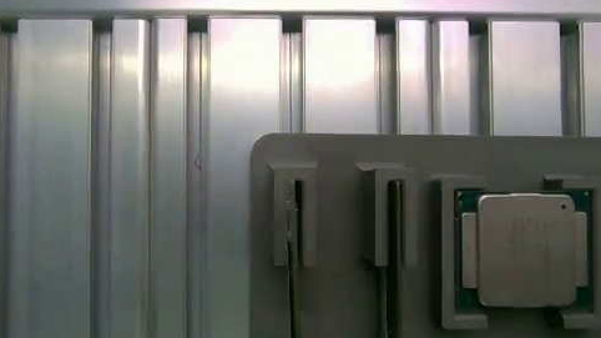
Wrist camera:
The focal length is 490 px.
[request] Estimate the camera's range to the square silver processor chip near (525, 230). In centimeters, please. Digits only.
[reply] 18.6
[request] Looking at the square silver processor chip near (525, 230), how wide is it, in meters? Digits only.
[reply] 0.038
